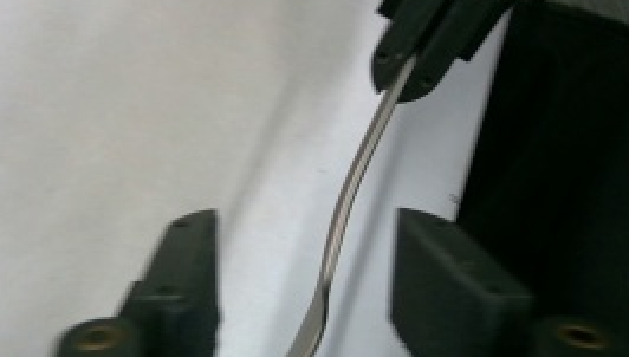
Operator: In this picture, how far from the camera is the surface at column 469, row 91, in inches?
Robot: From the lens, the surface at column 469, row 91 is about 8.6 inches away.
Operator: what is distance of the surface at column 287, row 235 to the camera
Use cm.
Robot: The surface at column 287, row 235 is at a depth of 18.8 centimeters.
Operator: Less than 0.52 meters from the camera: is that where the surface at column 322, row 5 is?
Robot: yes
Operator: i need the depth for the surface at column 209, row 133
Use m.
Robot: In camera coordinates, the surface at column 209, row 133 has a depth of 0.193 meters.
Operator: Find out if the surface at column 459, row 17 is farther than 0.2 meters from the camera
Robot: no
